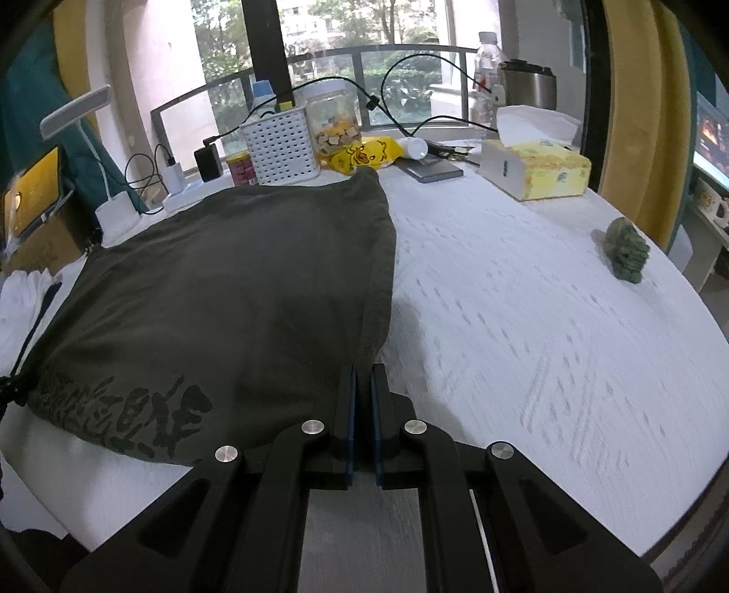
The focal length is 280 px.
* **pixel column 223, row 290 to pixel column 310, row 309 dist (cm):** 8.1
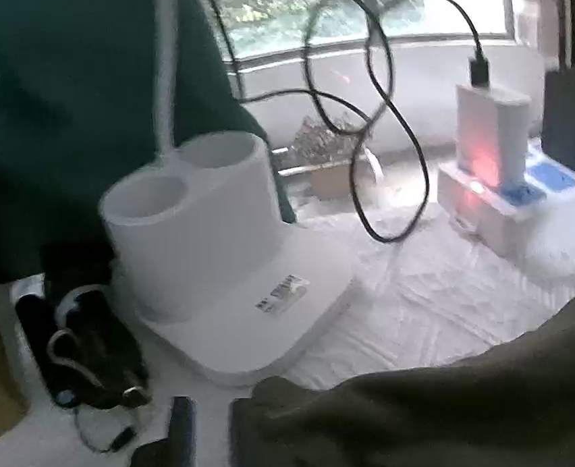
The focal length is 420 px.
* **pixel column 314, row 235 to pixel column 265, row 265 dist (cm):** 3.8
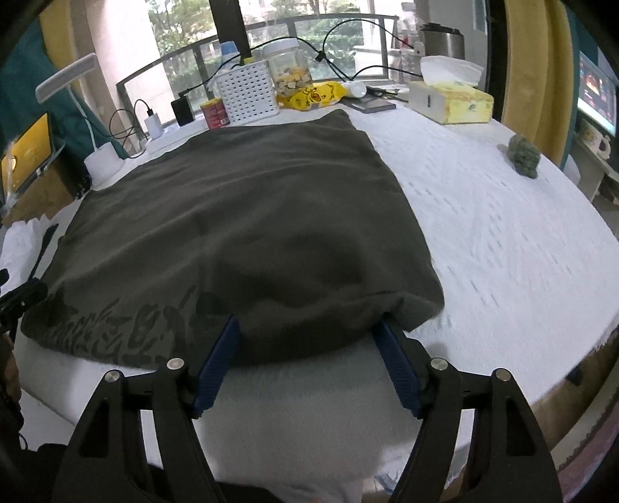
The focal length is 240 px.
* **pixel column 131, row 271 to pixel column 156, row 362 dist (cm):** 10.1
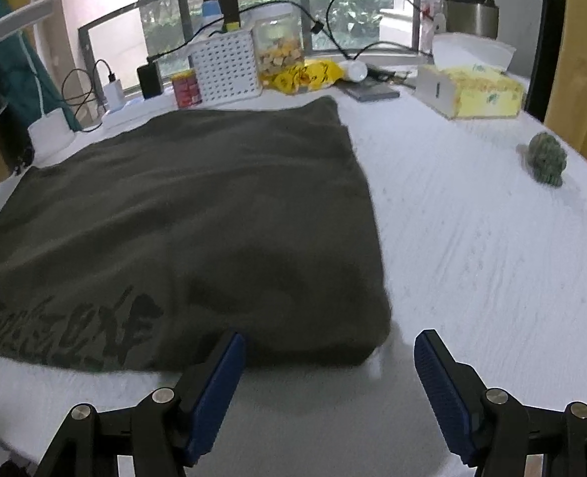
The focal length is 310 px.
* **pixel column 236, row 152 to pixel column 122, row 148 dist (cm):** 21.3
